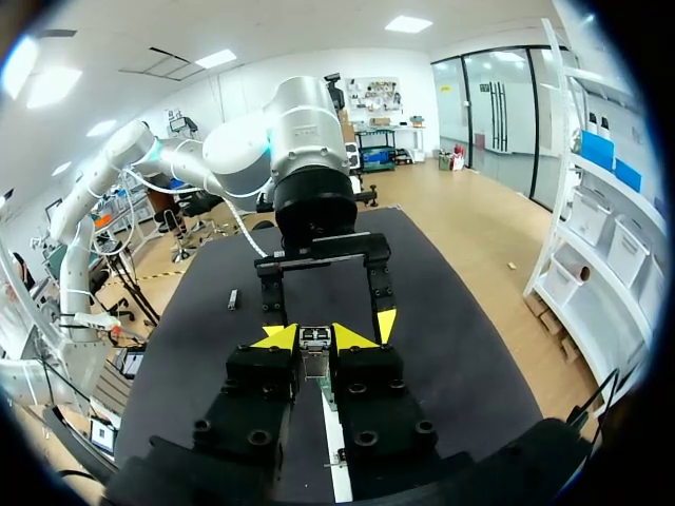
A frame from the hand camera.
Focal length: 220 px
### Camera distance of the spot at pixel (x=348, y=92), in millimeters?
3171 mm

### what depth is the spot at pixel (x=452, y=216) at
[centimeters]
198.1 cm

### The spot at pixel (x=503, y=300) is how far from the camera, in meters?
1.045 m

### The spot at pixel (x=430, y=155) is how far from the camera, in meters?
3.940 m

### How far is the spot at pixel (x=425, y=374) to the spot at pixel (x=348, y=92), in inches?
160.9 in

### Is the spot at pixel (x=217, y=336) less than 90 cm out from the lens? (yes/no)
Yes

